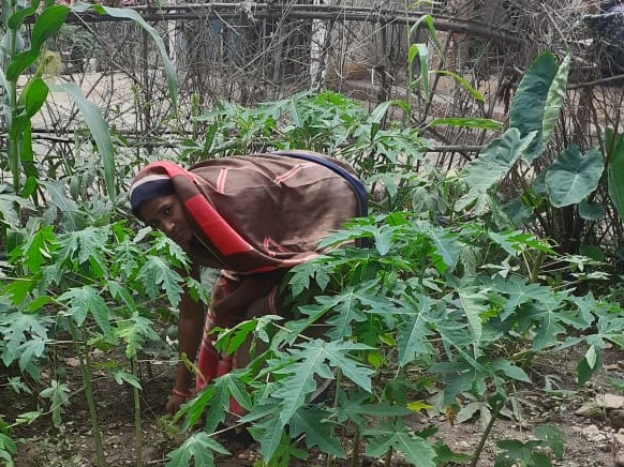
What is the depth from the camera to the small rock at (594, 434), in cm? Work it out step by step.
Edge pixels: (583, 426), (606, 440)
Actual size across the line of sight ≈ 10.7 cm
Size in the image = √((606 - 583)² + (440 - 426)²) = 27 px
Focal length ≈ 790 px
Distance = focal length · actual size / size in the image = 790 · 10.7 / 27 = 313.1 cm
